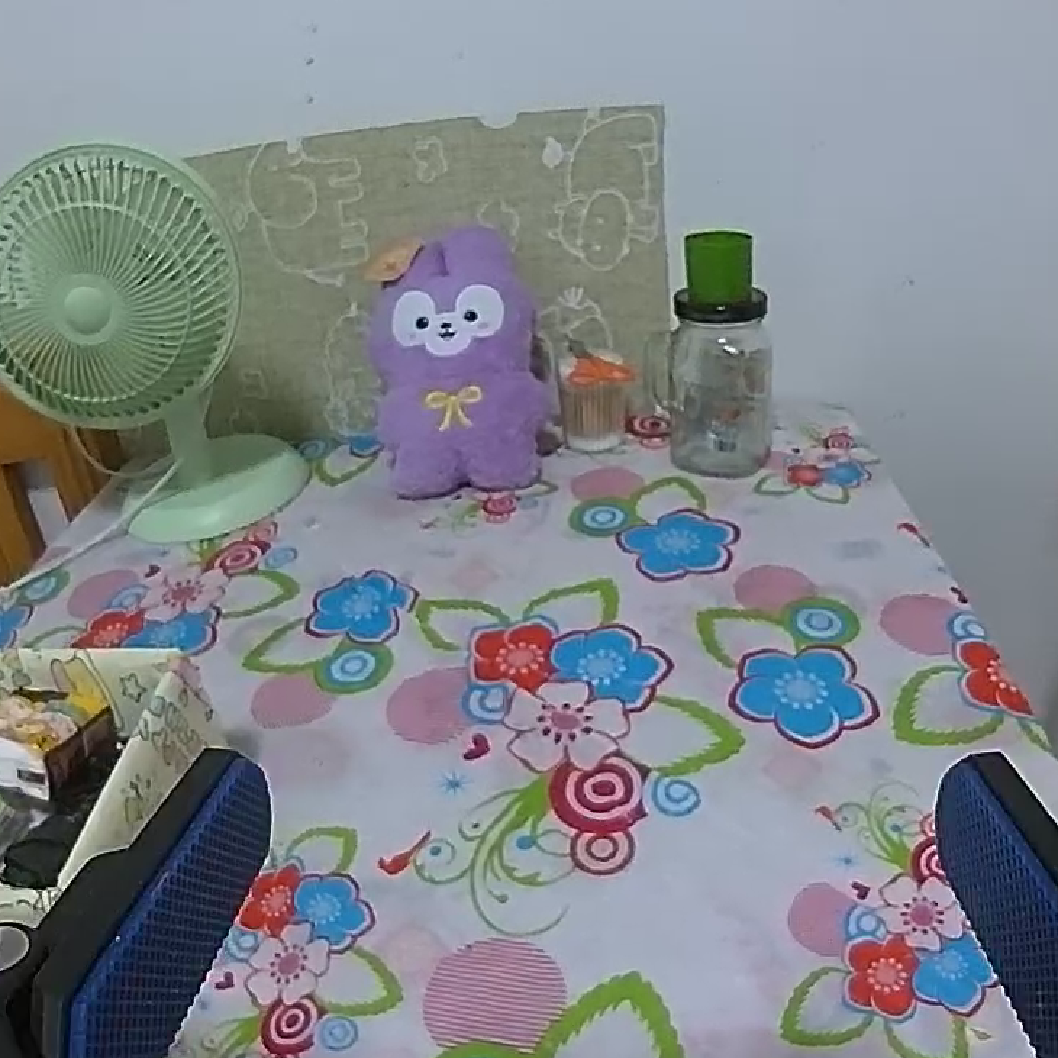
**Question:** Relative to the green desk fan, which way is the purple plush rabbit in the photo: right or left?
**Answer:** right

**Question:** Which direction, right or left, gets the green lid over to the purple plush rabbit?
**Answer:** left

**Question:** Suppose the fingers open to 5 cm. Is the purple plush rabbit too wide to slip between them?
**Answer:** Yes.

